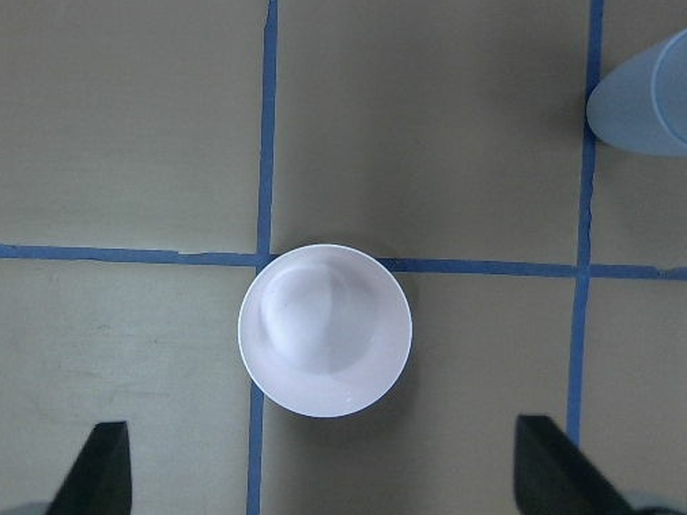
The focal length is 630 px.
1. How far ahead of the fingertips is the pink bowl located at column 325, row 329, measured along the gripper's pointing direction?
about 30.9 centimetres
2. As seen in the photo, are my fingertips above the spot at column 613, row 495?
yes
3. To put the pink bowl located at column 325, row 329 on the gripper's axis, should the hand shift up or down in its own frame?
down
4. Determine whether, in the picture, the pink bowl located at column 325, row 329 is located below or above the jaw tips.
above
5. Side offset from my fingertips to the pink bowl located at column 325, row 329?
right 3.0 centimetres
